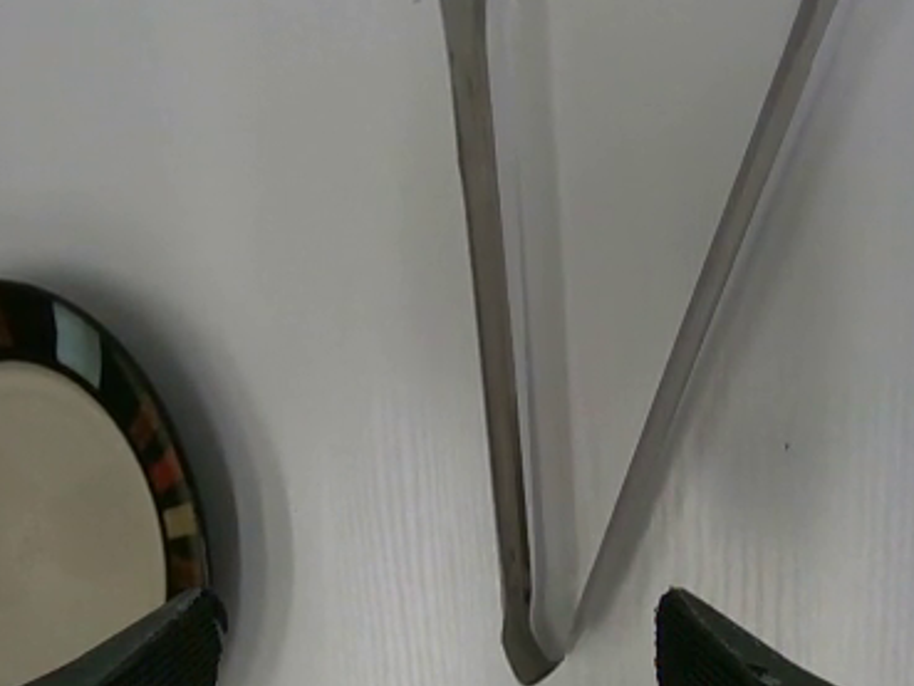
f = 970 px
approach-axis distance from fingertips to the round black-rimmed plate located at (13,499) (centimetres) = 17.3
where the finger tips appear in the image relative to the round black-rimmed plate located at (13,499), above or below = below
